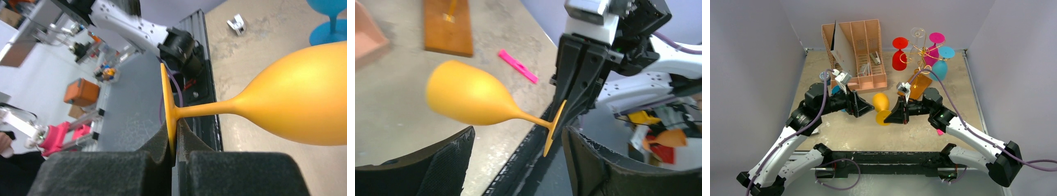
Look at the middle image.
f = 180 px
Give the straight-line distance between the bowl at pixel (367, 35) and the tool tip. (Unit: centimetres) Round it. Answer in a sentence.
Distance is 43 centimeters.

